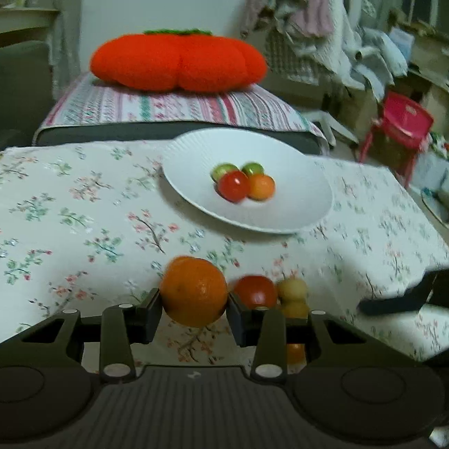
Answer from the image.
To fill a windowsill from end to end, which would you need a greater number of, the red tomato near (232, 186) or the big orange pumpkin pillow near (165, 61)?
the red tomato
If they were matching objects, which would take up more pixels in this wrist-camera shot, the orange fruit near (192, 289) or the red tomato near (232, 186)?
the orange fruit
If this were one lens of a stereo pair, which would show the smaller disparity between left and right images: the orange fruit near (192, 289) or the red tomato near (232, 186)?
the red tomato
